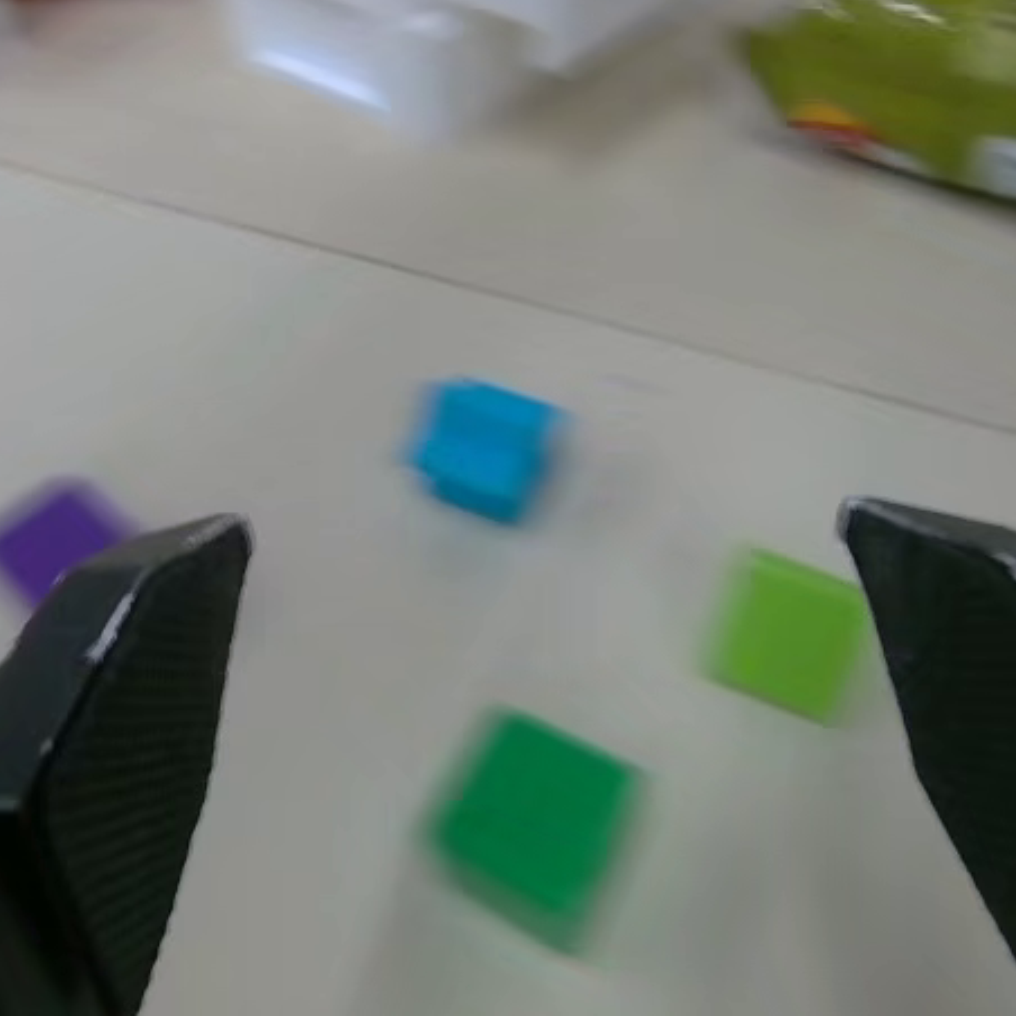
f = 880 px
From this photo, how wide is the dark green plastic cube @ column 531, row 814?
~2.8cm
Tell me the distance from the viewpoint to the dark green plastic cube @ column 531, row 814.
~14.8cm
